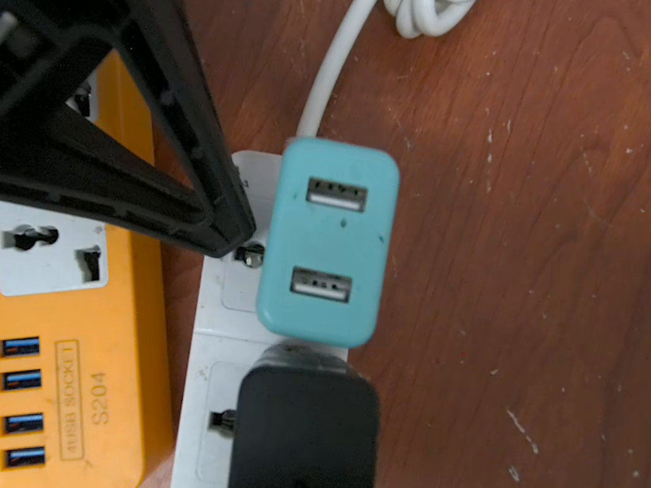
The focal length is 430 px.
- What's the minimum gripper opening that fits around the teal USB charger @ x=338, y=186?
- Approximately 2.6cm.
